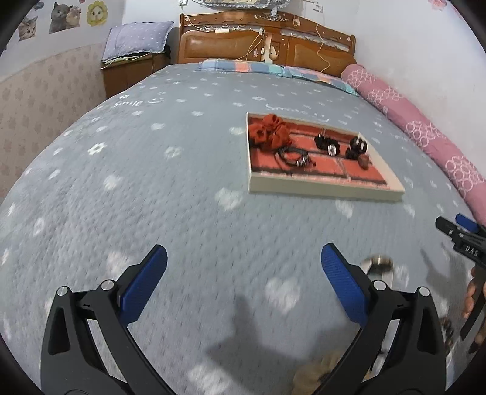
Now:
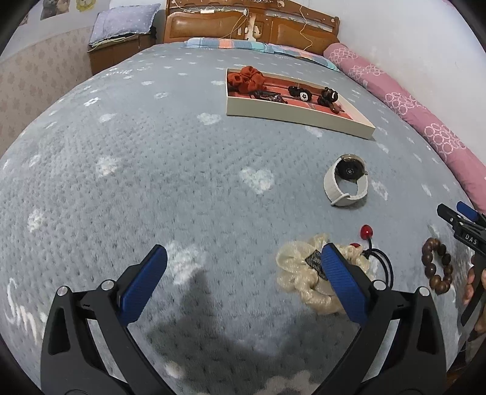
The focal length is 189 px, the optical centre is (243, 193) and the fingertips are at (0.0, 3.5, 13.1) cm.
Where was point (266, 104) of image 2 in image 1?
[294, 182]
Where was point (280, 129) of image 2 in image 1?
[309, 213]
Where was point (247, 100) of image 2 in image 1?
[273, 179]
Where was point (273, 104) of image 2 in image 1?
[303, 181]
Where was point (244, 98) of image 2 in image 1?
[270, 176]
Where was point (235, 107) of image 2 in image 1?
[259, 185]
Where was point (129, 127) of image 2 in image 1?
[138, 207]
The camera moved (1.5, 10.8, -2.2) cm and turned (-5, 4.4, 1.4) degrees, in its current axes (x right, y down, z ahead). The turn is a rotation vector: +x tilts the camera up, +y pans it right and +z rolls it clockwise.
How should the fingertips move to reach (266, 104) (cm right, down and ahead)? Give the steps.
Match in image 1: (294, 182)
Lens distortion: too large to triangulate
Estimated depth ≈ 29.0 cm
Right of the camera ≈ 3.9 cm
Down from the camera ≈ -14.9 cm
From the fingertips = (right, down, depth) - fingertips = (3.9, -14.9, 29.0) - (0.0, 3.5, 13.1) = (3.9, -18.4, 15.9) cm
If I closed now, would that point be between the fingertips? no
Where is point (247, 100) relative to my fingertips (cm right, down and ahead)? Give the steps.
Match in image 1: (273, 179)
Lens distortion: too large to triangulate
Estimated depth ≈ 28.4 cm
Right of the camera ≈ 0.7 cm
Down from the camera ≈ -15.3 cm
From the fingertips = (right, down, depth) - fingertips = (0.7, -15.3, 28.4) - (0.0, 3.5, 13.1) = (0.7, -18.8, 15.3) cm
If I closed now, would that point be between the fingertips? no
